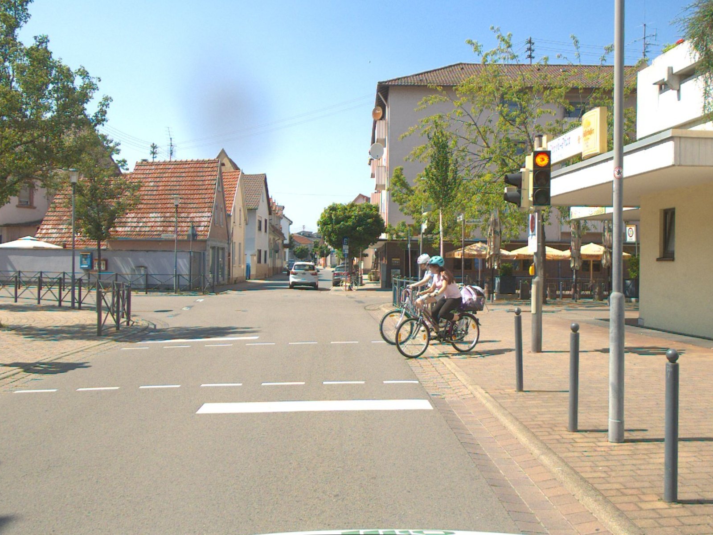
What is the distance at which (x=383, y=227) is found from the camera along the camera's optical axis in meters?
42.8

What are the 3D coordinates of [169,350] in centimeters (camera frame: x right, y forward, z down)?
(-323, 1244, 137)

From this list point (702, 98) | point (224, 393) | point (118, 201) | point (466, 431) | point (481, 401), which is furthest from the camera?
point (118, 201)

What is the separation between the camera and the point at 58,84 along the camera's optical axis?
17220mm

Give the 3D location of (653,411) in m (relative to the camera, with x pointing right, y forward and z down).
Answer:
(2.81, 6.79, 1.29)

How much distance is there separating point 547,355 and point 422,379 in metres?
2.57

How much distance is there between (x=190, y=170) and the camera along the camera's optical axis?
45557 mm

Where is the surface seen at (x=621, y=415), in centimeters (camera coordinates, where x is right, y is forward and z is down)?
(248, 673, 132)

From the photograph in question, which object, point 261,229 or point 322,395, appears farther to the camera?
point 261,229

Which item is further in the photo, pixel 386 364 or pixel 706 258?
pixel 706 258

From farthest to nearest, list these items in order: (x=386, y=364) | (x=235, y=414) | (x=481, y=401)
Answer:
(x=386, y=364)
(x=481, y=401)
(x=235, y=414)

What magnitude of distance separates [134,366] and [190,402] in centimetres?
307

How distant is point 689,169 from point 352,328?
25.1ft

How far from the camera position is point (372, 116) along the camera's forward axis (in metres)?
45.6

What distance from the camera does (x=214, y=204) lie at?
43.6 meters

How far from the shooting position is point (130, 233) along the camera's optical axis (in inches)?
1704

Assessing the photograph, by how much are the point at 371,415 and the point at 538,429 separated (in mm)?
1678

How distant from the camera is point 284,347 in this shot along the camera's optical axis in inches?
488

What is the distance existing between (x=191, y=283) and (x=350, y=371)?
30.0 m

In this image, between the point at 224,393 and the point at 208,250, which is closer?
the point at 224,393

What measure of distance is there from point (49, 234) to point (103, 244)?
445cm

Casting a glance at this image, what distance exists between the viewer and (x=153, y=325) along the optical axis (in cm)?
1927

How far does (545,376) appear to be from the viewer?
893 centimetres
